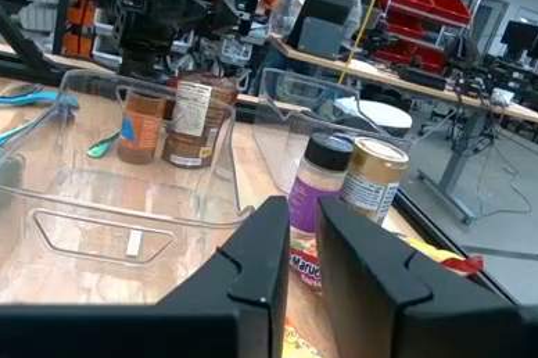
how far is the black lid near column 330, row 149 off the gripper centerline, left or right? A rough figure will do. Reply in plain English. Answer: My estimate is 2 in to the right.
how far is the gold-lidded jar near column 380, row 161 off the gripper centerline, left or right? A rough figure will do. Reply in plain English. Answer: My estimate is 4 in to the right.
how far is the white label near column 194, row 92 off the gripper centerline, left or right? A rough figure will do. Reply in plain English. Answer: My estimate is 3 in to the left.
